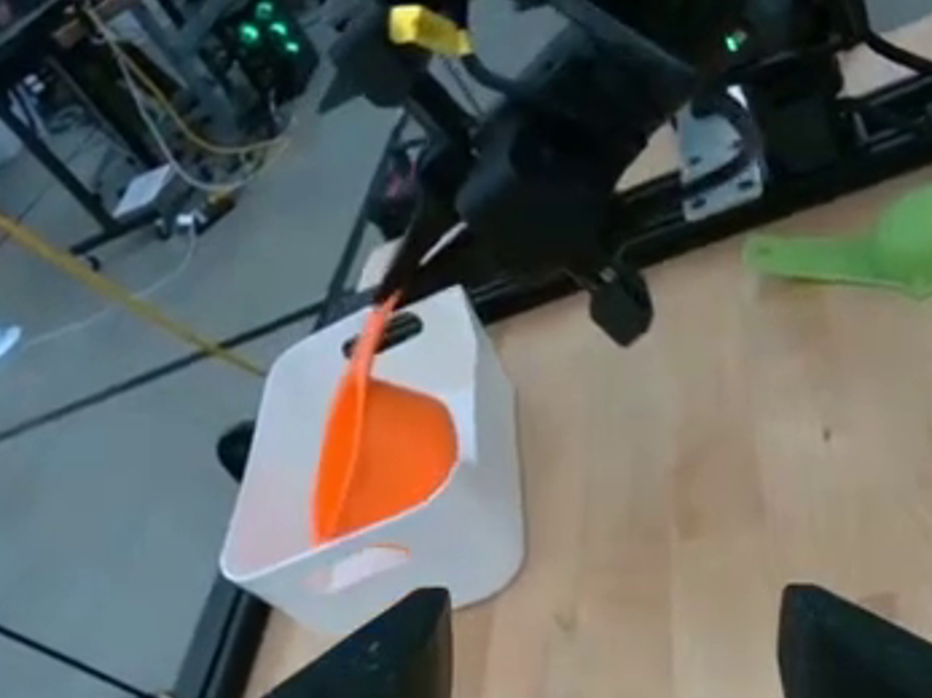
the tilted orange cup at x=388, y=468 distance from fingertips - 35.1 cm.
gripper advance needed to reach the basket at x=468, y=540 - 29.0 cm.
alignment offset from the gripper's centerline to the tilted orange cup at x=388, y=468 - Left: 9.0 cm; down: 9.1 cm.
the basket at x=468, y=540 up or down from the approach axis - Down.
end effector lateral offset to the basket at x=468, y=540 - Left: 4.7 cm.
